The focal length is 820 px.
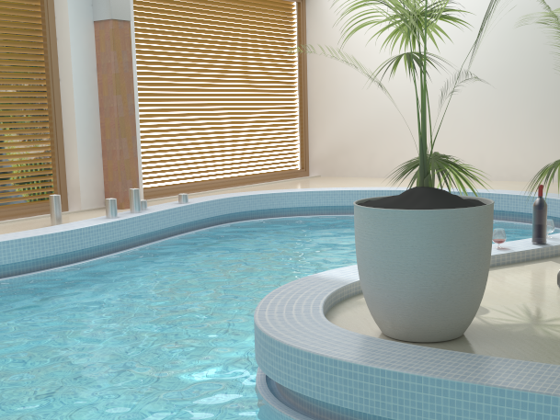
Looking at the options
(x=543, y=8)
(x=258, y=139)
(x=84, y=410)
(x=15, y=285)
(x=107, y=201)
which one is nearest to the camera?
(x=84, y=410)

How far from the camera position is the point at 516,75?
1189 centimetres

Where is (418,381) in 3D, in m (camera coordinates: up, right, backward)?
(-0.66, 0.53, -3.10)

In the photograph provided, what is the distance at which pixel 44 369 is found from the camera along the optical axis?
14.4 ft

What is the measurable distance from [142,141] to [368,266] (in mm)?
7671

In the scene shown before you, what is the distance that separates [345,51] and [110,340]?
9.38 metres

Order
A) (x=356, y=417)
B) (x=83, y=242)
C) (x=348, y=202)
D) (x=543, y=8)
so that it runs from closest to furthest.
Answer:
1. (x=356, y=417)
2. (x=83, y=242)
3. (x=348, y=202)
4. (x=543, y=8)

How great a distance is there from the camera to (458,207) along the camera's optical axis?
12.1ft

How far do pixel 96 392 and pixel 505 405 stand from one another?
203 centimetres

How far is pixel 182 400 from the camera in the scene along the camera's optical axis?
151 inches

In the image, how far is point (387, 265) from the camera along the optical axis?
3687 millimetres

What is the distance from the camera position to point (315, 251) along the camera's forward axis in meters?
7.95

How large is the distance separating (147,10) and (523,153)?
571 centimetres

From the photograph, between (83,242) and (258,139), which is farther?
(258,139)

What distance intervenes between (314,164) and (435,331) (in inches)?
407

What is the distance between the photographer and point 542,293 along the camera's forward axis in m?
4.75

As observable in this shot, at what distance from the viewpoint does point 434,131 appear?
500 inches

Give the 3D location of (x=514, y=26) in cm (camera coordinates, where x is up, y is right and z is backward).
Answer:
(263, 336, -1183)

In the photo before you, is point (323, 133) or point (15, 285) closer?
point (15, 285)

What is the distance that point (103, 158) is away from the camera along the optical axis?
32.2ft

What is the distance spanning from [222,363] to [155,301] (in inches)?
64.9

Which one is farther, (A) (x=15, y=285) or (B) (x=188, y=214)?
(B) (x=188, y=214)

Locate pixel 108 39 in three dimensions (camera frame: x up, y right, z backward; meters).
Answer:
(1.96, -1.98, -9.52)
